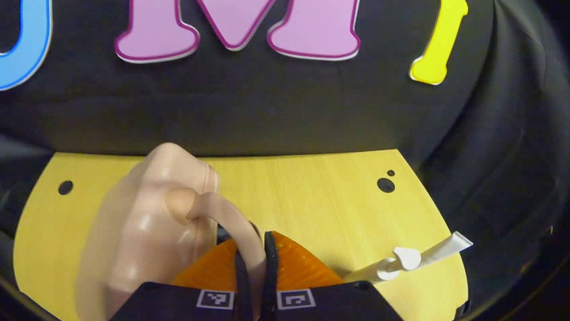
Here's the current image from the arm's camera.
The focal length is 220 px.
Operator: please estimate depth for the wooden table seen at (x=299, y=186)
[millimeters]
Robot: The depth is 498 millimeters.
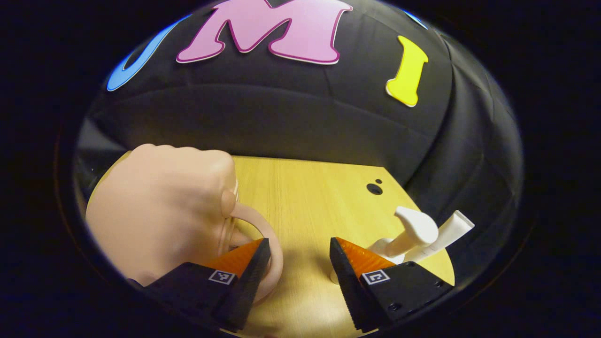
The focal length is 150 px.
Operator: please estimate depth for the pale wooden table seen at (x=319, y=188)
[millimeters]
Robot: The depth is 369 millimeters.
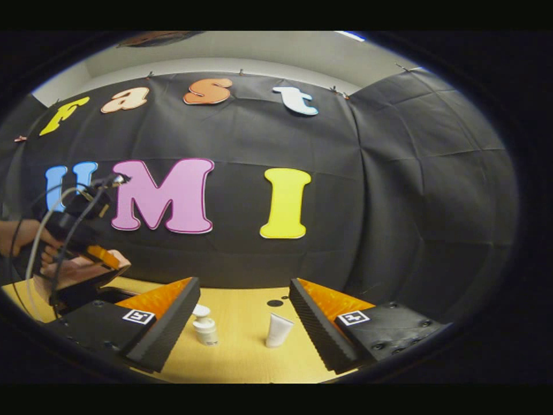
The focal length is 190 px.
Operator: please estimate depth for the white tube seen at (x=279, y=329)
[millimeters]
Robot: The depth is 324 millimeters.
